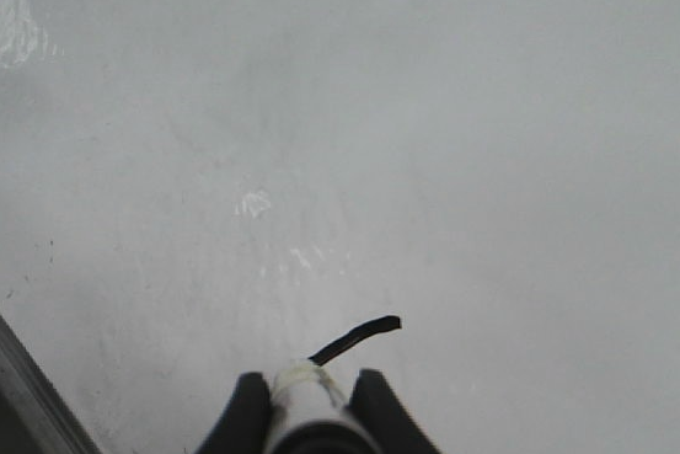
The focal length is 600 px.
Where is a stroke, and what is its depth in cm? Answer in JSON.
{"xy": [355, 338], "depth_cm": 18.9}
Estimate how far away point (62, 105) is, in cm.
27.3
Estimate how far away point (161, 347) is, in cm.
22.2
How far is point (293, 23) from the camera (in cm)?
22.0
